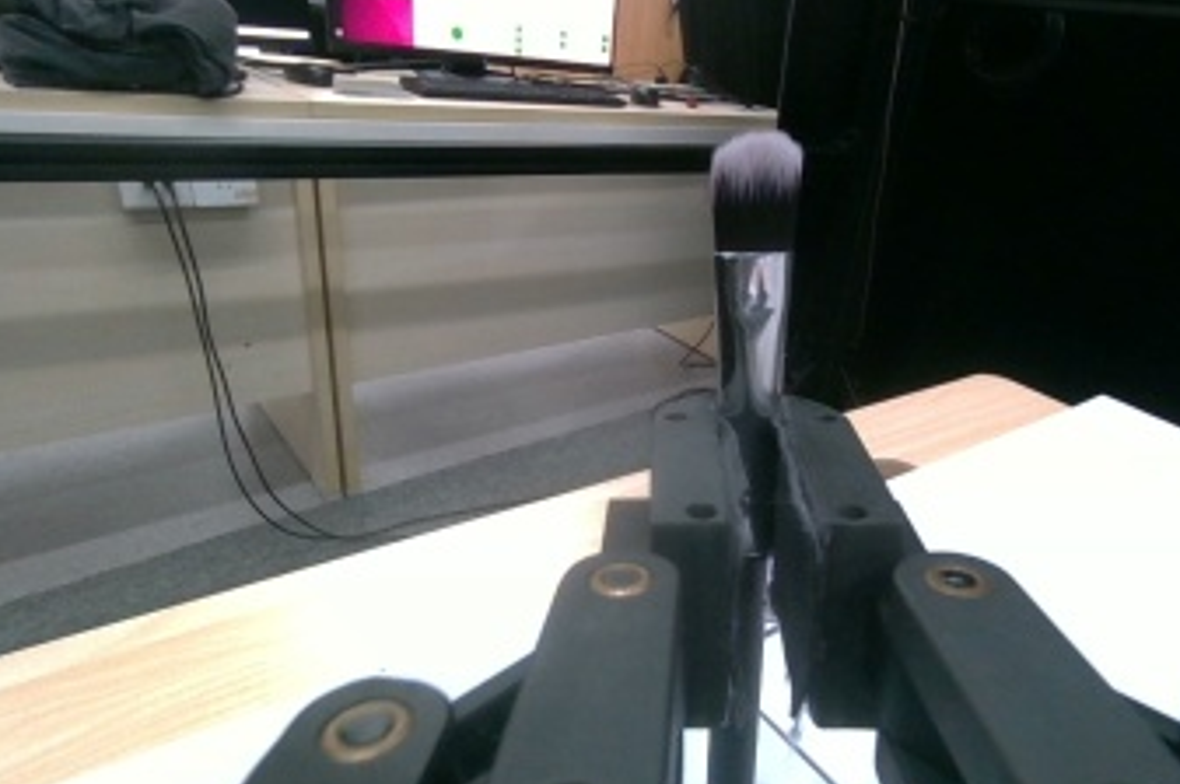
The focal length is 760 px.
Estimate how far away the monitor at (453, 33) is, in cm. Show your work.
True size ≈ 60.7 cm
Edge pixels: (330, 33), (611, 33)
Apparent size = 611 - 330 = 281 px
Distance from the camera = focal length × true size / apparent size = 760 × 60.7 / 281 = 164.2 cm
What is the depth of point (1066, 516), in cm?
46.1
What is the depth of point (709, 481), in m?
0.086
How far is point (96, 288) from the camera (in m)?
1.084
